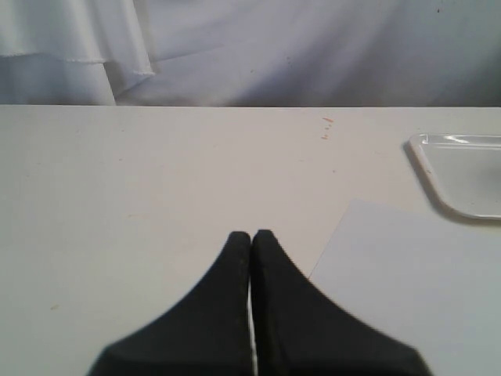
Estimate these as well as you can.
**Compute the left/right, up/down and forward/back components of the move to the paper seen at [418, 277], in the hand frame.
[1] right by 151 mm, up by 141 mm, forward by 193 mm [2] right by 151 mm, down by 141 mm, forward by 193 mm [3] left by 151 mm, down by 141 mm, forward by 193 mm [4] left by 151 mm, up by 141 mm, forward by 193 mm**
2

